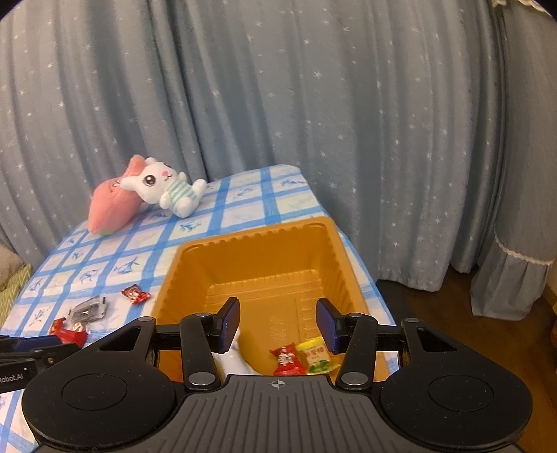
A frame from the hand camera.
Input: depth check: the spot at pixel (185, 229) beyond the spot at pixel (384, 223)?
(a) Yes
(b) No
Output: b
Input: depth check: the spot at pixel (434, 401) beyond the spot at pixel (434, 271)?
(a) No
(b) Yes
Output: a
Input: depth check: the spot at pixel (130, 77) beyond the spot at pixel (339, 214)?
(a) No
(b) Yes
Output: a
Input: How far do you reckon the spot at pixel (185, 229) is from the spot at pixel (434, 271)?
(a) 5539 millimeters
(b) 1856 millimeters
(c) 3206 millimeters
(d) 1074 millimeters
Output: d
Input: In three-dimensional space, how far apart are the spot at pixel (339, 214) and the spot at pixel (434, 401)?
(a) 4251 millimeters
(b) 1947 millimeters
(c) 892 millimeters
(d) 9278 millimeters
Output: c
